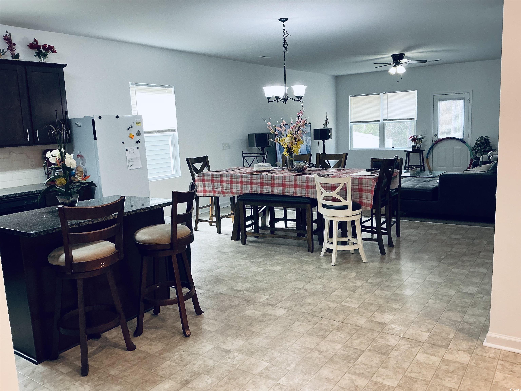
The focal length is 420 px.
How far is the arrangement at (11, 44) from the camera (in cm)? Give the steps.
Edges: (5, 31), (16, 59)
Actual size ≈ 33.4 cm
Size in the image = √((16 - 5)² + (59 - 31)²) = 30 px
Depth = focal length × actual size / size in the image = 420 × 33.4 / 30 = 467.6 cm
